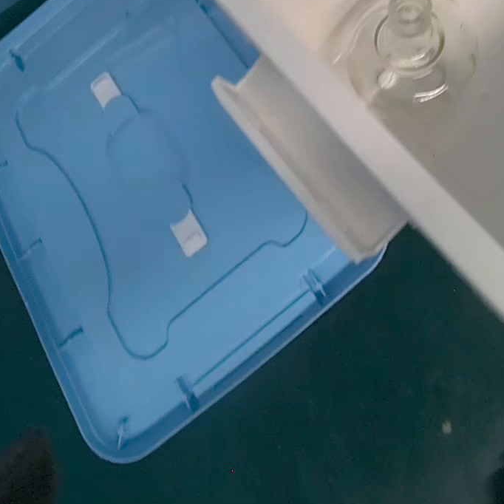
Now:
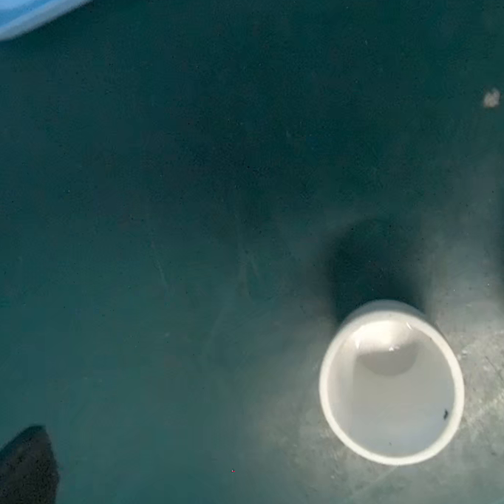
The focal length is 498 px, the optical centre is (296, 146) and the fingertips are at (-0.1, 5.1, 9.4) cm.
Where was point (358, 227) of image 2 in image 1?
out of view
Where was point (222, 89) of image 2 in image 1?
[281, 455]
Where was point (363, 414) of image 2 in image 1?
out of view
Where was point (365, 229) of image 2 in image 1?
out of view
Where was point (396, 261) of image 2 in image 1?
out of view
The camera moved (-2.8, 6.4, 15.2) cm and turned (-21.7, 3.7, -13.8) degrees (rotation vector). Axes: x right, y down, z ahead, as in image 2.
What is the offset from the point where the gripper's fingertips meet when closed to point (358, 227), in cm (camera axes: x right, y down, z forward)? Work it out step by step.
Match in image 1: out of view, so can't triangulate
Depth by eye: about 18.7 cm
Right of the camera: about 2.3 cm
Down from the camera: about 2.8 cm
Offset = (right, down, depth) - fingertips = (2.3, 2.8, 18.7) - (-0.1, 5.1, 9.4) = (2.4, -2.3, 9.3) cm
Between the fingers? no
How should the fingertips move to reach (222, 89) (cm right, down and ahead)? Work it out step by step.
Match in image 1: (281, 455)
Lens distortion: small, but non-square pixels can throw off triangulation
Depth by eye: about 19.2 cm
Right of the camera = (x - centre x) * depth / focal length = (222 - 296) * 19.2 / 498 = -2.9 cm
Down from the camera = (y - centre y) * depth / focal length = (89 - 146) * 19.2 / 498 = -2.2 cm
Offset = (right, down, depth) - fingertips = (-2.9, -2.2, 19.2) - (-0.1, 5.1, 9.4) = (-2.8, -7.3, 9.8) cm
Between the fingers? no
